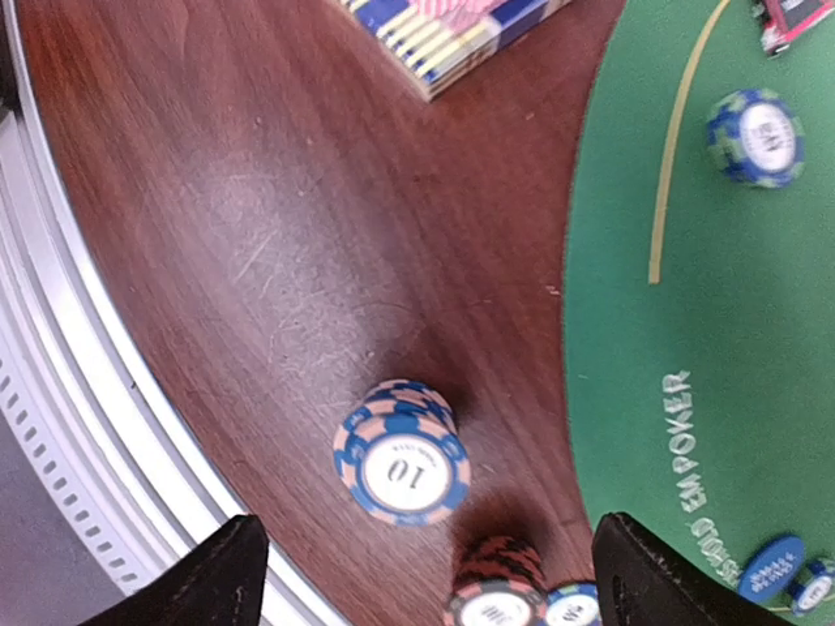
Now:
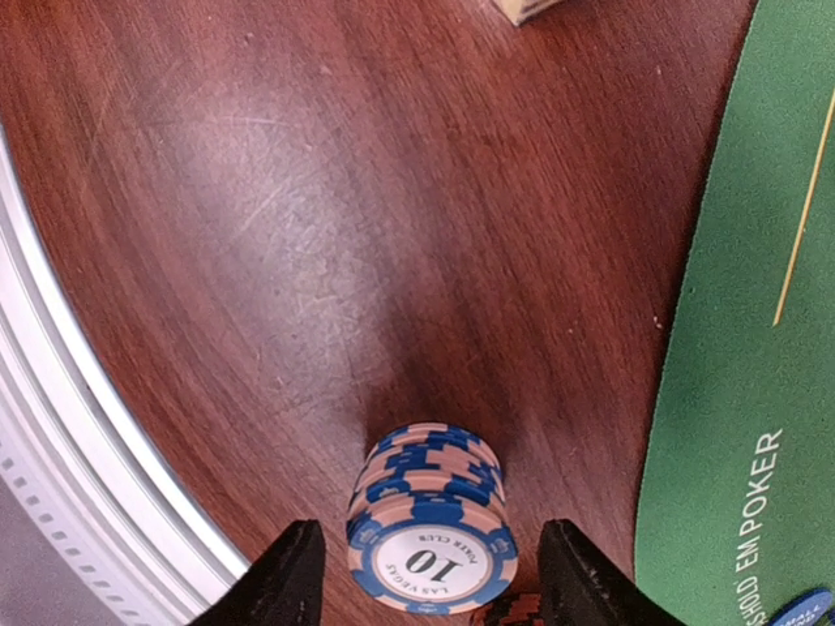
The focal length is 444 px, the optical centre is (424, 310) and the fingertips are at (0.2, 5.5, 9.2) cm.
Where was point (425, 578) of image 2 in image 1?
[404, 486]
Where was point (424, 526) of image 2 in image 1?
[394, 437]
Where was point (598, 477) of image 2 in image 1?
[531, 418]
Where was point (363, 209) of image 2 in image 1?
[339, 230]
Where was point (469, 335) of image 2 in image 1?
[416, 310]
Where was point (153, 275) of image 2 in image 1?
[193, 289]
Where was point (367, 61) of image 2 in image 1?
[336, 134]
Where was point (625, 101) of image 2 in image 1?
[508, 139]
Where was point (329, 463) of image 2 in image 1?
[323, 419]
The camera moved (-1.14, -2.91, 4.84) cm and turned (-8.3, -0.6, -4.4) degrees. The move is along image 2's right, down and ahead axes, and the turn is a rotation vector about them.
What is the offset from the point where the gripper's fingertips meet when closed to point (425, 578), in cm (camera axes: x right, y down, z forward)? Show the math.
Same point in image 1: (404, 486)
Lens distortion: too large to triangulate
Depth by eye ≈ 9.1 cm
Right of the camera ≈ 0.0 cm
Down from the camera ≈ 6.3 cm
Offset = (right, down, depth) - fingertips = (0.0, 6.3, 9.1) - (0.2, 5.5, 9.2) = (-0.2, 0.8, -0.1) cm
If I closed now, would that point be between the fingertips? yes
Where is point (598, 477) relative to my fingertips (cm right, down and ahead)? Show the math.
Same point in image 1: (531, 418)
Lens distortion: too large to triangulate
Depth by eye ≈ 11.9 cm
Right of the camera ≈ 5.2 cm
Down from the camera ≈ 5.0 cm
Offset = (right, down, depth) - fingertips = (5.2, 5.0, 11.9) - (0.2, 5.5, 9.2) = (5.0, -0.5, 2.7) cm
If I closed now, would that point be between the fingertips? no
